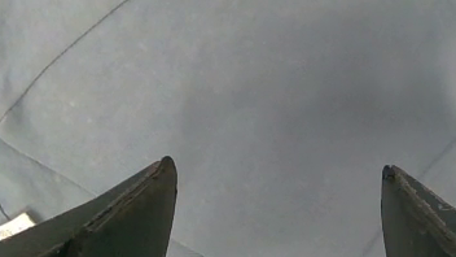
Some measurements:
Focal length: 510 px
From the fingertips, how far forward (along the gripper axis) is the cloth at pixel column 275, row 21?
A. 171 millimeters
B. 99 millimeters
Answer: B
